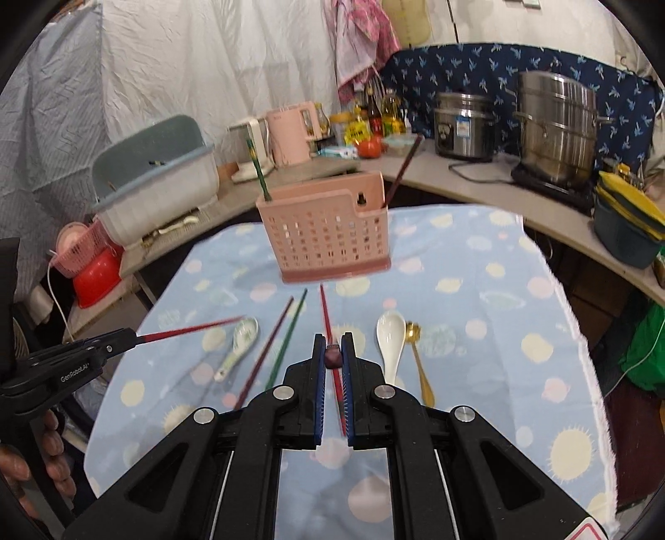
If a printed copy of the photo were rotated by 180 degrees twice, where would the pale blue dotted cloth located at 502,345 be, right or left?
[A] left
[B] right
B

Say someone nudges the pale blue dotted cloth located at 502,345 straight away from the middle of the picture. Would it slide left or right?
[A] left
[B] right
B

